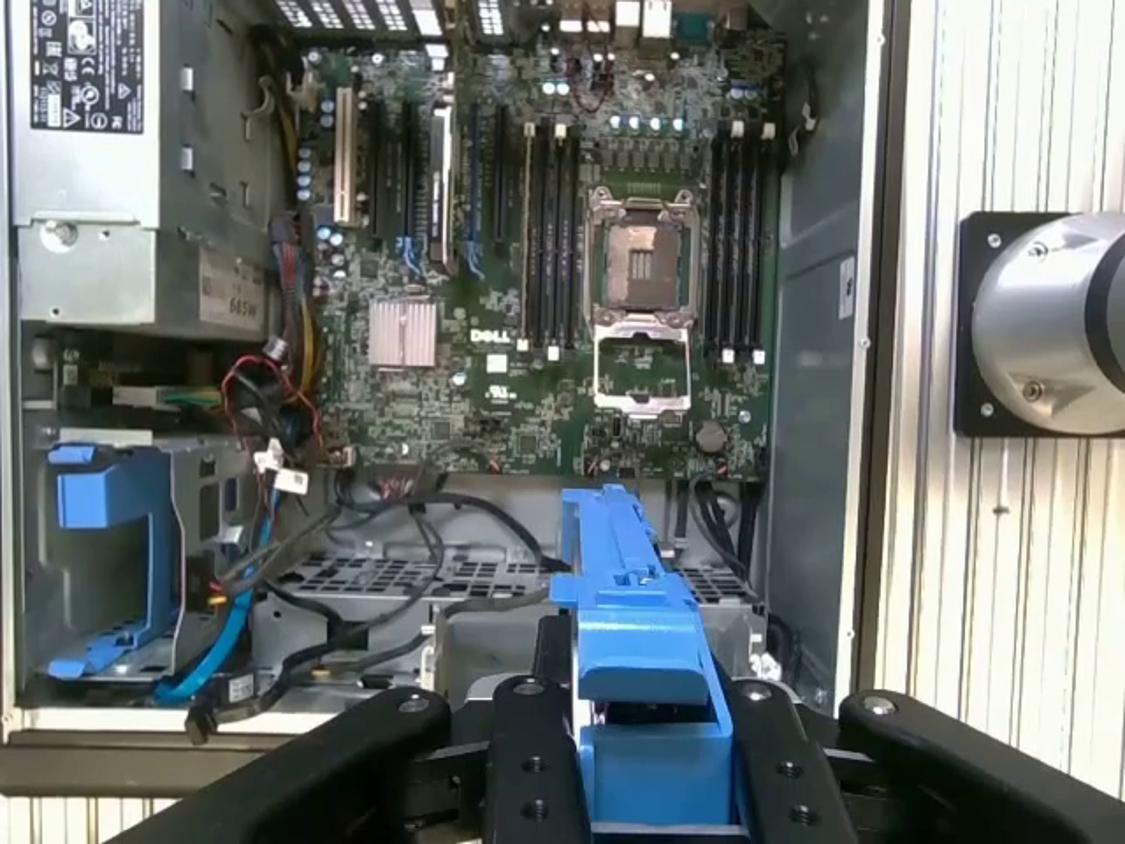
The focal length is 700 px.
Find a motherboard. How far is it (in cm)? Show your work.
Pixel: (545, 211)
Edge pixels: (314, 248), (775, 254)
Span in pixels = sqrt((775 - 314)**2 + (254 - 248)**2) = 461 px
Actual span ~ 30.7 cm
Depth = focal length * actual span / span in pixels = 700 * 30.7 / 461 = 46.6 cm
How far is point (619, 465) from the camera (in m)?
0.477
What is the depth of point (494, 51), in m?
0.460
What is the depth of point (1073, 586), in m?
0.519
